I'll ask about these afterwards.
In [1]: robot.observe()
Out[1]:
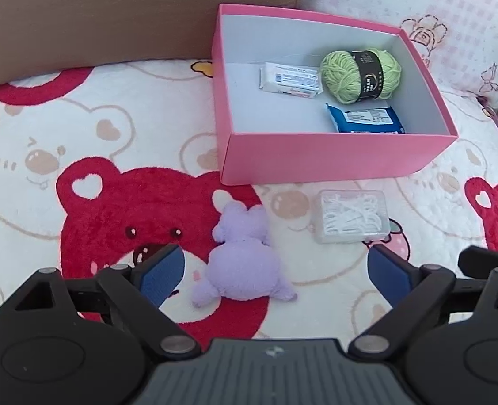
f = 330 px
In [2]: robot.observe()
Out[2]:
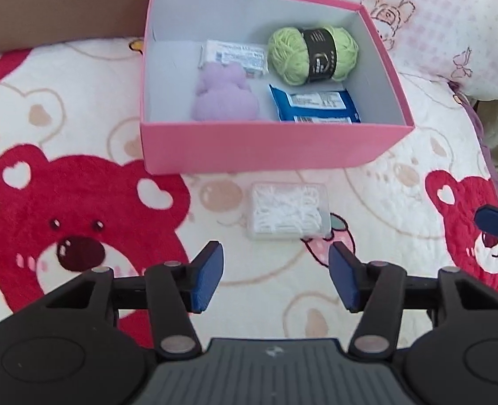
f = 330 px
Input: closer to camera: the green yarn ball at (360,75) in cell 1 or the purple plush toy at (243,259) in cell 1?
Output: purple plush toy
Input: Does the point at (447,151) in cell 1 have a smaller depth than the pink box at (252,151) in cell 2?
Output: no
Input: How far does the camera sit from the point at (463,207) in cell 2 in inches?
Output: 17.1
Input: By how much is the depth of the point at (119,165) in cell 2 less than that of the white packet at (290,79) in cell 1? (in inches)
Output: 3.7
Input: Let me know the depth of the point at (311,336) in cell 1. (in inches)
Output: 13.0
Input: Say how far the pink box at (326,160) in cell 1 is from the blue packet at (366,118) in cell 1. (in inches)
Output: 5.3
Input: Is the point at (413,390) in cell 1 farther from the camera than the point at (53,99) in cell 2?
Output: no
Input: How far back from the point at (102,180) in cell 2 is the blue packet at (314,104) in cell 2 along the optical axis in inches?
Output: 2.7
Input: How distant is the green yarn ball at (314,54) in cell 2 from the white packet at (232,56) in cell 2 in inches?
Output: 4.2
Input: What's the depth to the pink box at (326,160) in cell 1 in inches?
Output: 13.9
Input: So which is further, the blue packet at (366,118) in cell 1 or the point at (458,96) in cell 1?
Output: point at (458,96) in cell 1
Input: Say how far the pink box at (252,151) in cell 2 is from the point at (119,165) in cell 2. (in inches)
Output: 5.8
